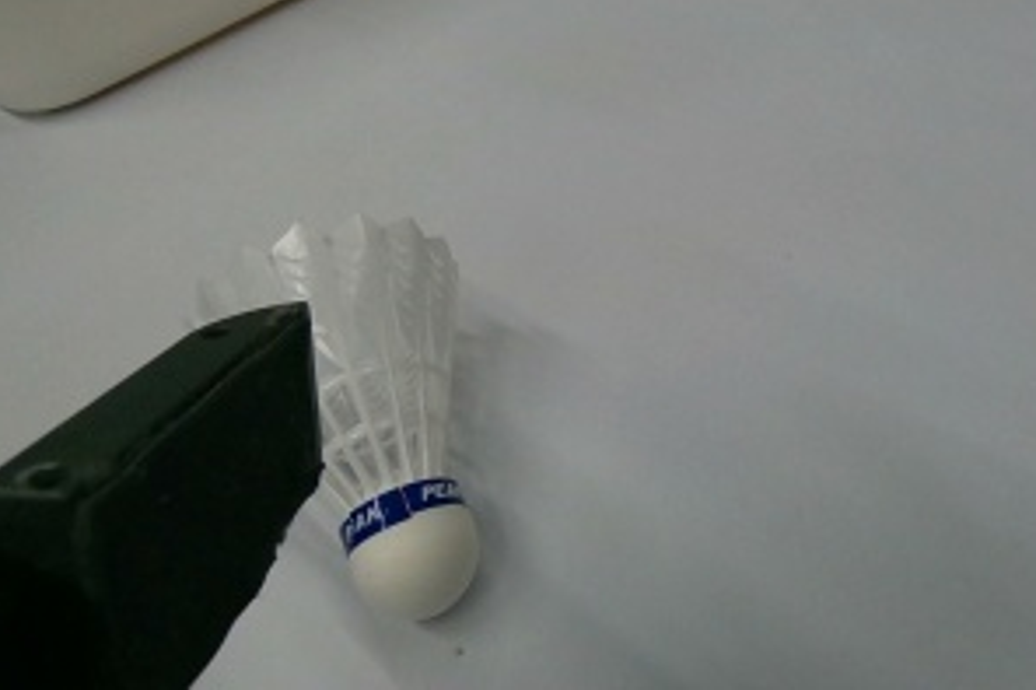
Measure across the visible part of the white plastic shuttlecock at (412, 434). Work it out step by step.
Actual size ≈ 7.7 cm
Endpoints: (294, 228), (479, 550)
Size in the image = √((479 − 294)² + (550 − 228)²) = 371 px
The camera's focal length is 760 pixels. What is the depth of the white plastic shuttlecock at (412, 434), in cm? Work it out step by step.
Depth = focal length × actual size / size in the image = 760 × 7.7 / 371 = 15.8 cm
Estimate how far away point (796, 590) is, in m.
0.15
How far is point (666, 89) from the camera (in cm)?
29.0
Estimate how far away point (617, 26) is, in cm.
33.3
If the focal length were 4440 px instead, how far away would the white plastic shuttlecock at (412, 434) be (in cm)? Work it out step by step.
Depth = focal length × actual size / size in the image = 4440 × 7.7 / 371 = 92.2 cm
